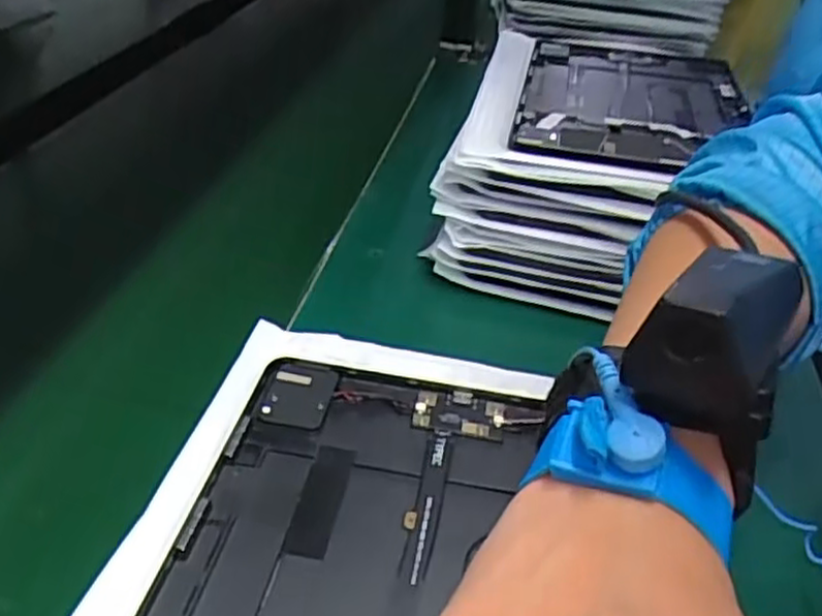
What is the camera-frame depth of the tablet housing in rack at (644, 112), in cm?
59.1
